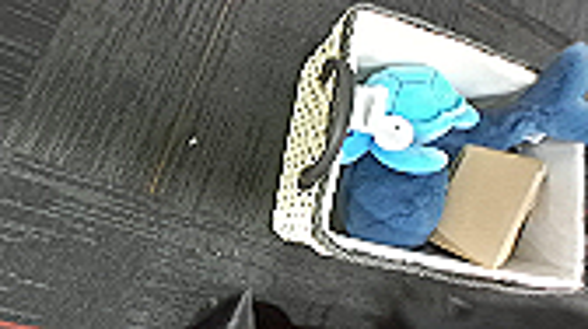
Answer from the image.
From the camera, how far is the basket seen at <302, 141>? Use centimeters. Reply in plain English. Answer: From the lens, the basket seen at <302, 141> is about 43.0 cm away.
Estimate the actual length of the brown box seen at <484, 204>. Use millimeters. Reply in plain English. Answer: The longest visible dimension of the brown box seen at <484, 204> is 135 mm.
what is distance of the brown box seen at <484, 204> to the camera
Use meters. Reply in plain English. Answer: The z-distance from the camera to the brown box seen at <484, 204> is 0.380 m.
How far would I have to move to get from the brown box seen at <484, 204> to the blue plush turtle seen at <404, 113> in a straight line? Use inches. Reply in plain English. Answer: The real-world distance between the brown box seen at <484, 204> and the blue plush turtle seen at <404, 113> is approximately 5.8 in.
